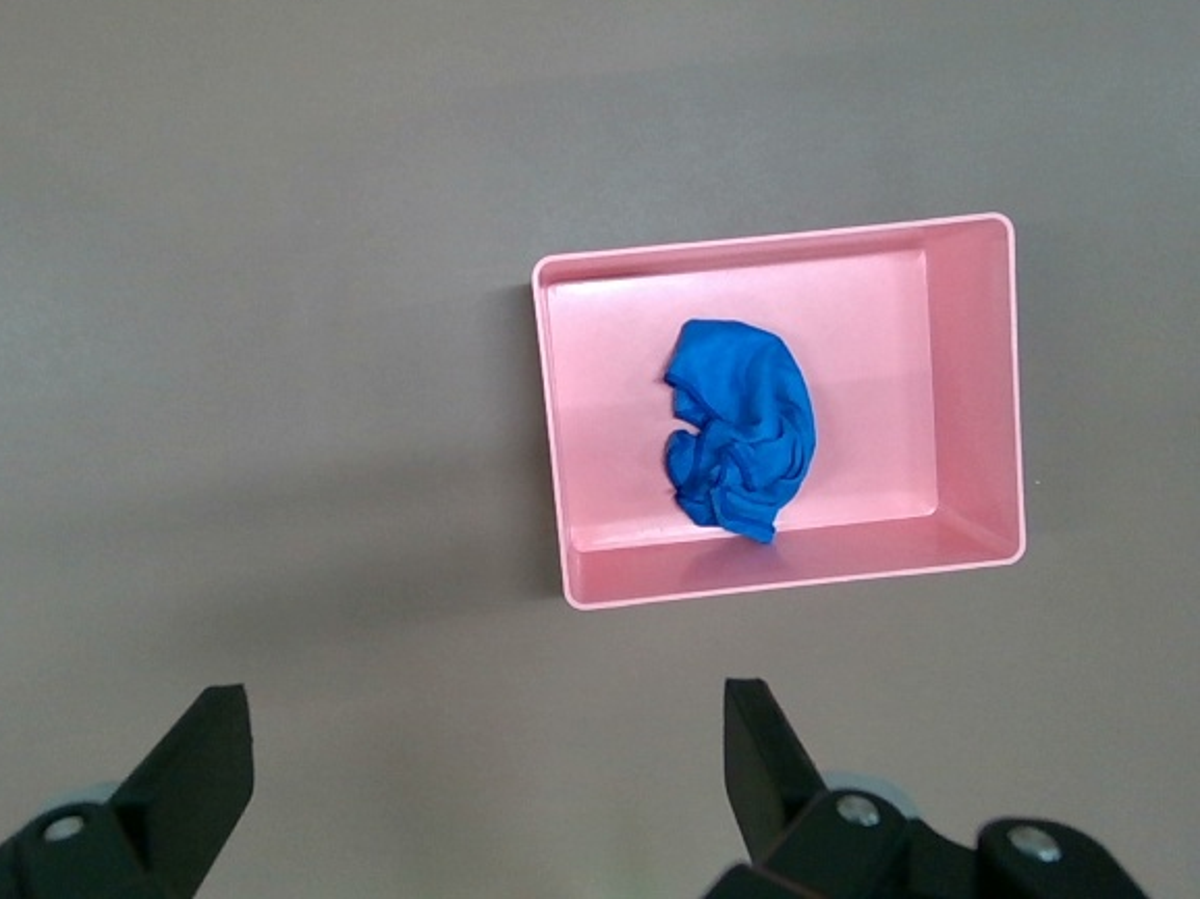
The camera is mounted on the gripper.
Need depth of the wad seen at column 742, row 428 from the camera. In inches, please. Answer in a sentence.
The wad seen at column 742, row 428 appears at a camera distance of 24.1 inches.

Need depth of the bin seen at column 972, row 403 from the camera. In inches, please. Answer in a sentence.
The bin seen at column 972, row 403 appears at a camera distance of 23.3 inches.

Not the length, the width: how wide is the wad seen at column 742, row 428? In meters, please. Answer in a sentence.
The wad seen at column 742, row 428 is roughly 0.104 meters across.

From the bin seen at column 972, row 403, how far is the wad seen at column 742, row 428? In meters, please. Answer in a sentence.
A straight line from the bin seen at column 972, row 403 to the wad seen at column 742, row 428 would be 0.169 meters long.

